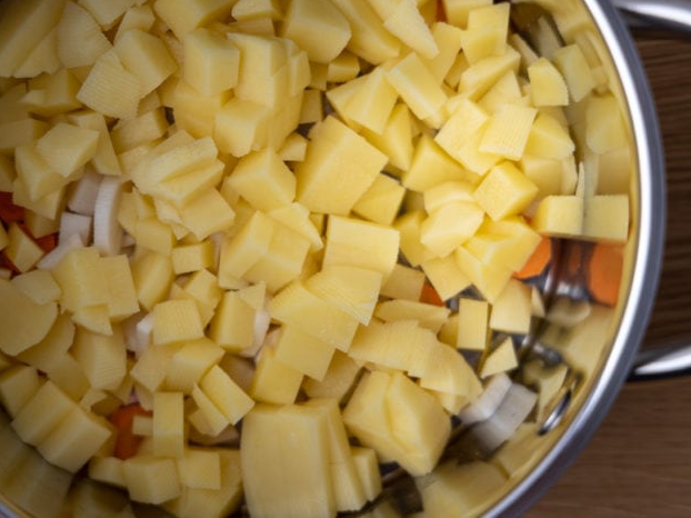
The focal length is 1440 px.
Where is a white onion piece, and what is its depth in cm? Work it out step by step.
Location: (108, 217)
Opposite edges: (107, 255), (109, 176)
Size in pixels = √((109 - 107)² + (255 - 176)²) = 79 px
Actual size ≈ 2.5 cm
Depth = focal length × actual size / size in pixels = 1440 × 2.5 / 79 = 45.6 cm
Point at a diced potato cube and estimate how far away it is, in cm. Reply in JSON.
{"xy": [36, 12], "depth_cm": 43.8}
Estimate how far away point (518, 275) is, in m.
0.455
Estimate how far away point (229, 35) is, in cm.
43.9
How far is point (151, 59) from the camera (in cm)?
43.7
